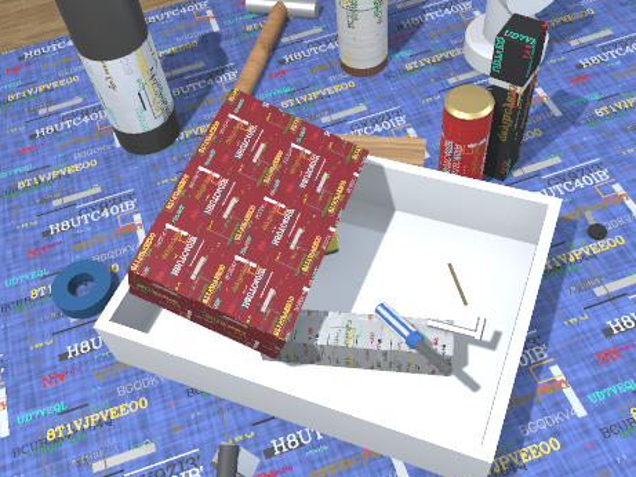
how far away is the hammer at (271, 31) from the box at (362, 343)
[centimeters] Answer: 54.8
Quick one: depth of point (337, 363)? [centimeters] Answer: 70.2
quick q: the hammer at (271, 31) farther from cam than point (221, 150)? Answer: yes
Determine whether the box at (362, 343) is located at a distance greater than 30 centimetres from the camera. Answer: yes
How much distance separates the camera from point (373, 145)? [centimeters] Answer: 89.8
